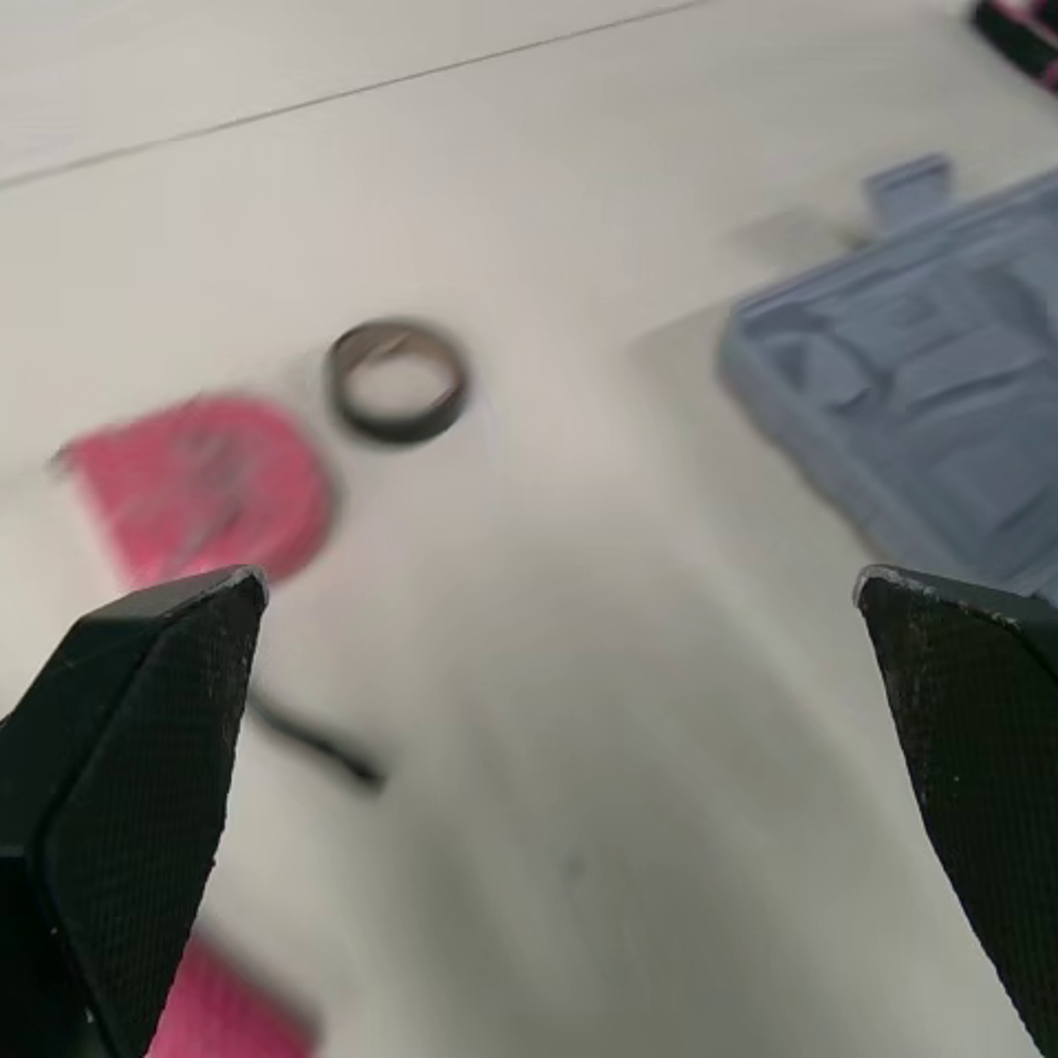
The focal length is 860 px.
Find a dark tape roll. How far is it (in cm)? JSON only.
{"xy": [386, 340], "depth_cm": 27.4}
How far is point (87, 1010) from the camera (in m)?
0.062
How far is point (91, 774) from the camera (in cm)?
6.1
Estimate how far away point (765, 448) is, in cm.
26.7
